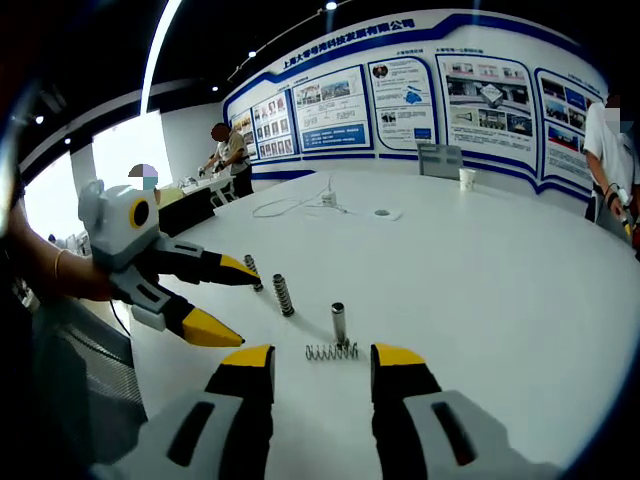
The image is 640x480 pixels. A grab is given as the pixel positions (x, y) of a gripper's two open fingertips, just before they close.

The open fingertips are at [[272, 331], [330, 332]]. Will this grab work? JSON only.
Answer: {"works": false, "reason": "finger_hits_object"}

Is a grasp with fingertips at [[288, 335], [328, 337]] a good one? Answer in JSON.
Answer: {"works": false, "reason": "finger_hits_object"}

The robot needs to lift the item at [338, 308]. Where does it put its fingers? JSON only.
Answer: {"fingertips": [[323, 335], [358, 332]]}

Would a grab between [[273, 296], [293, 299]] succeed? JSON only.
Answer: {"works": true}

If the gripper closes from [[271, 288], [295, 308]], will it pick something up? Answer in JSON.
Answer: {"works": true}

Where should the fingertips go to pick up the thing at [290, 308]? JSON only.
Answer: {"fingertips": [[269, 293], [298, 300]]}

